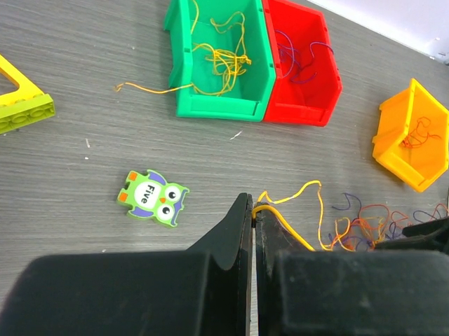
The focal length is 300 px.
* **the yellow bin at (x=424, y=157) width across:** 17.4 cm
